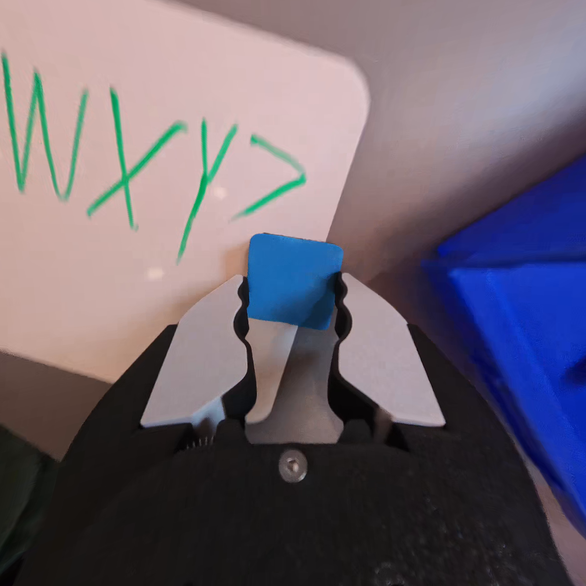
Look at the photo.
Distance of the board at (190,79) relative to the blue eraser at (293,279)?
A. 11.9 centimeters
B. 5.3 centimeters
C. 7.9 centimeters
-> A
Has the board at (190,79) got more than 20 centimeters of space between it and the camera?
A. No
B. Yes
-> A
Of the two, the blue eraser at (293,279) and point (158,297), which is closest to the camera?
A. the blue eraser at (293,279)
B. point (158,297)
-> A
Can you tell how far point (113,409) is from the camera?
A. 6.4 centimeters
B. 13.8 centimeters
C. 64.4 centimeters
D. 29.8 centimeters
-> A
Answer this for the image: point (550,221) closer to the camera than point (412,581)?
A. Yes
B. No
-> B
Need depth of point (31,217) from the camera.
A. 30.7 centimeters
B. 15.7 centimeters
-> B
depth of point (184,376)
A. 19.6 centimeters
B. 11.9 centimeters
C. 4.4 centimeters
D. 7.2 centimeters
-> D
